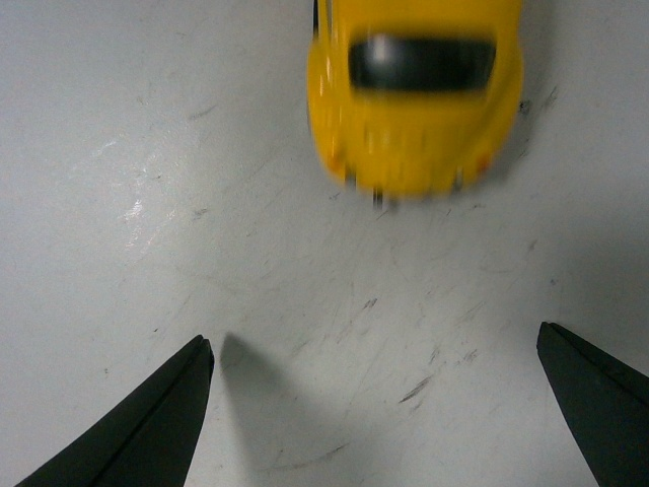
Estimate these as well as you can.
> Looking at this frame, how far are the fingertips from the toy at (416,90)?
Estimated at 2.3 inches.
